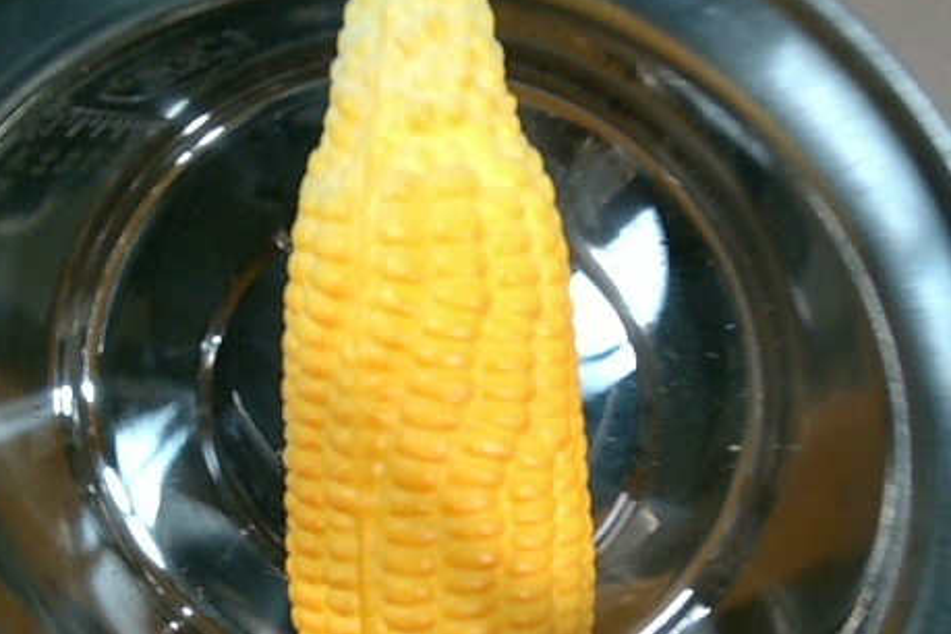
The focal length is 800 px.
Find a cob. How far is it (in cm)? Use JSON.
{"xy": [442, 556], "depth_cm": 11.9}
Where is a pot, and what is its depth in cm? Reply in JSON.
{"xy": [81, 96], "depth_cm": 17.2}
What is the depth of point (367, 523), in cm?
11.9
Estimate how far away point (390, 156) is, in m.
0.108
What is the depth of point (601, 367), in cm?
24.8
